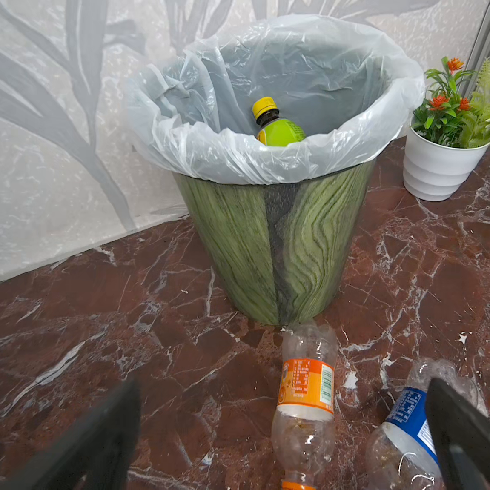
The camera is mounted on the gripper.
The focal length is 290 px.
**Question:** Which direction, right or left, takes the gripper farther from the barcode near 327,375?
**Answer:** left

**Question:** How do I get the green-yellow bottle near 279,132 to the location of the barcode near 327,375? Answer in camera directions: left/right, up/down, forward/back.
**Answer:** right 2.0 inches; down 9.8 inches; back 1.5 inches

